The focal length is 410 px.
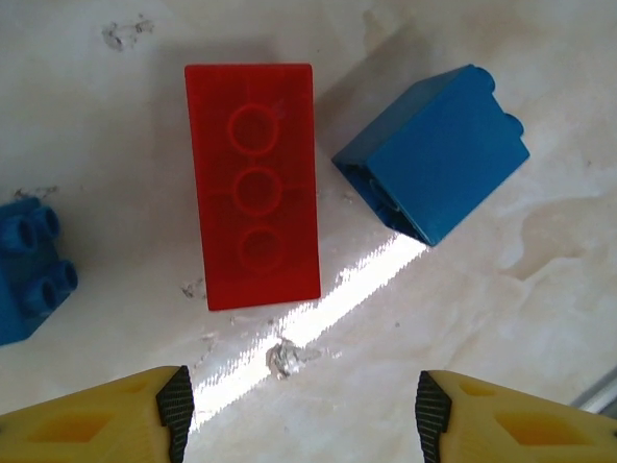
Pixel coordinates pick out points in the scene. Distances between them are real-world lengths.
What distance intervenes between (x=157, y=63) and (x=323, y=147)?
0.06 m

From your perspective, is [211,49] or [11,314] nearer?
[11,314]

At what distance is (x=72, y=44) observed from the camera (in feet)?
0.37

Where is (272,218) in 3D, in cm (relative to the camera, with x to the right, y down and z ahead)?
(-1.0, -0.3, 11.1)

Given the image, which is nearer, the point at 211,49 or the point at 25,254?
the point at 25,254

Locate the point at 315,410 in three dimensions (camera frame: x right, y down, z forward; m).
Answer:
(0.003, 0.066, 0.151)

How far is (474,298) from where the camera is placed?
0.16 m

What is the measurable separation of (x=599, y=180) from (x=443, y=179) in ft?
0.30

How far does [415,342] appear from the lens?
15.5 cm

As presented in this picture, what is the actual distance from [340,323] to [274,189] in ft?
0.20

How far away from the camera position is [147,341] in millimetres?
132

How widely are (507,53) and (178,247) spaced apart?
12.8cm

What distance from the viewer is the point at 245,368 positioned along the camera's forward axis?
5.58 inches

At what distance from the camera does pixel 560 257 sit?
0.16 metres

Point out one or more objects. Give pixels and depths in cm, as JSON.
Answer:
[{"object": "red brick", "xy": [251, 184], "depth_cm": 10.8}]

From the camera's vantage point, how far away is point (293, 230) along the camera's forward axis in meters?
0.11

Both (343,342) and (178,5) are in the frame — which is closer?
(178,5)

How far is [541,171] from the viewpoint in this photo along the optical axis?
15.3 centimetres
